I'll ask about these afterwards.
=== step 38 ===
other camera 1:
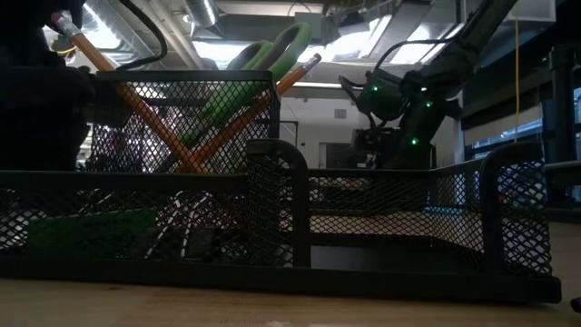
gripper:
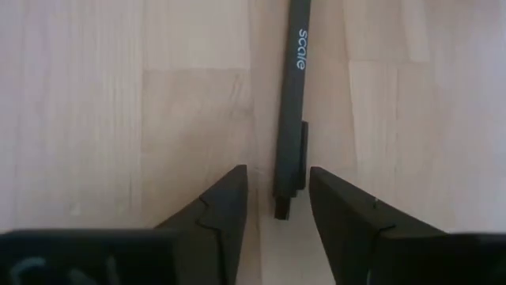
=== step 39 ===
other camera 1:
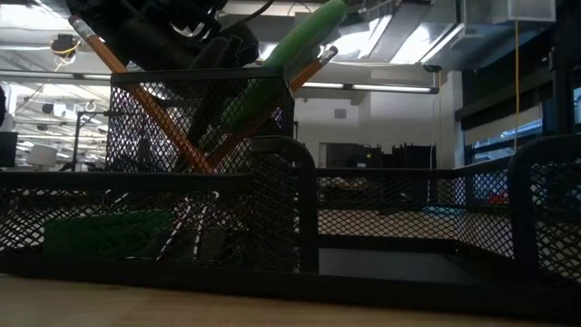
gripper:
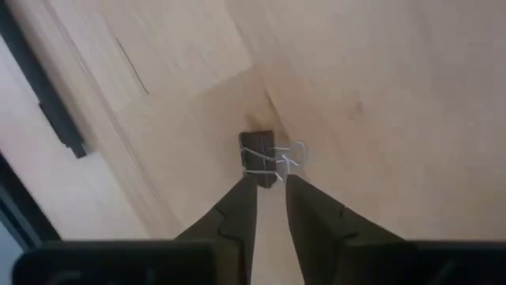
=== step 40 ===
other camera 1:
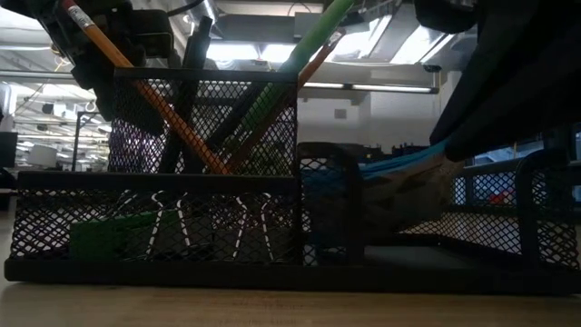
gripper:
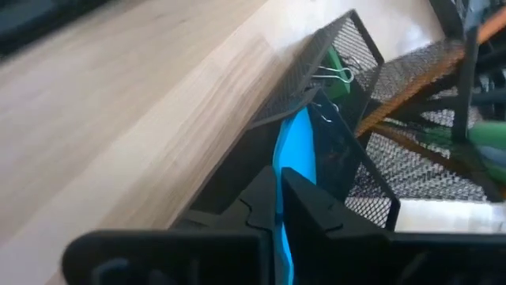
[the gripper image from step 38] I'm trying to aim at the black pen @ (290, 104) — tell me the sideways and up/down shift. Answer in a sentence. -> Move the gripper 0.004 meters to the right and 0.034 meters up.
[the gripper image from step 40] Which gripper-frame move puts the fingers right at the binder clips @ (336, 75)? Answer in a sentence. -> Go 0.055 meters to the right, 0.035 meters up and 0.108 meters forward.
